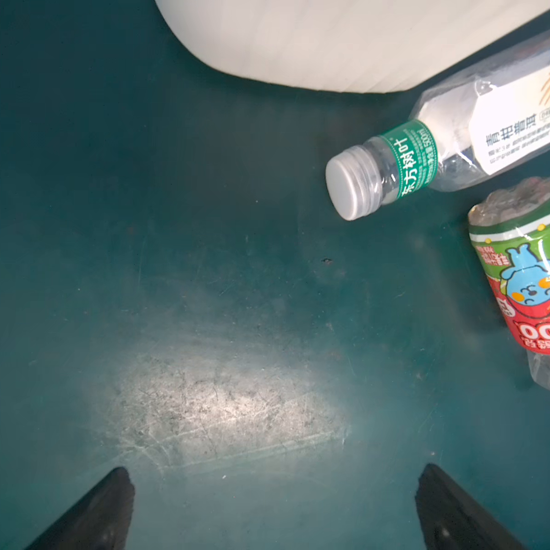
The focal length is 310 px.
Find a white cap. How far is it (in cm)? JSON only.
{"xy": [354, 182], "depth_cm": 18.5}
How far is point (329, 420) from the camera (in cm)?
25.1
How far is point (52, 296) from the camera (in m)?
0.185
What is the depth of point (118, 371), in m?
0.202
